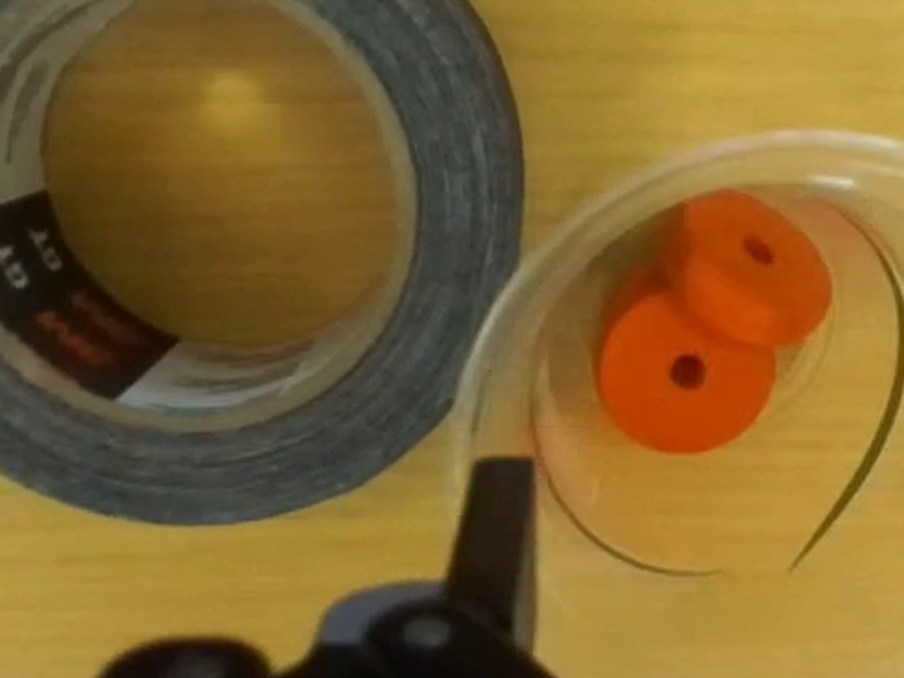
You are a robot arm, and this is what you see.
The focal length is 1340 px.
Which of the orange token at <683, 377> or the tape roll could be slid right, as the camera sees it, without getting any closer to the other?
The orange token.
A hand sweeping in sideways from the right side of the frame would come level with which one first, the orange token at <683, 377> or the tape roll?
The orange token.
